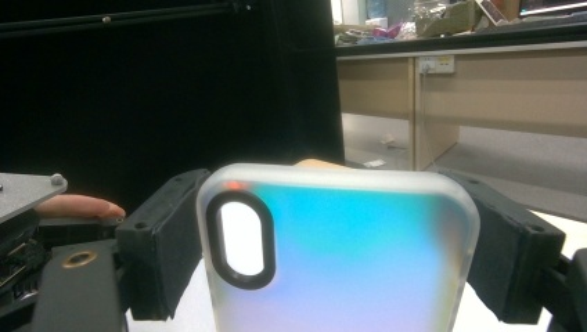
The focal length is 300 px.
The spot at (90, 38) is further than the frosted phone case at (338, 255) by how much (cm)? Digits only.
Answer: 88
The spot at (399, 64) is further than the spot at (97, 177) by how much (cm)? Digits only.
Answer: 57
For this image, is the spot at (247, 72) less than 100 centimeters away from the camera? Reply YES or NO.
Answer: NO
quick check: the spot at (68, 141) or the spot at (445, 96) closer to cam?
Answer: spot at (68, 141)
What's the depth to the spot at (252, 56) (cm)? Digits only.
Answer: 139
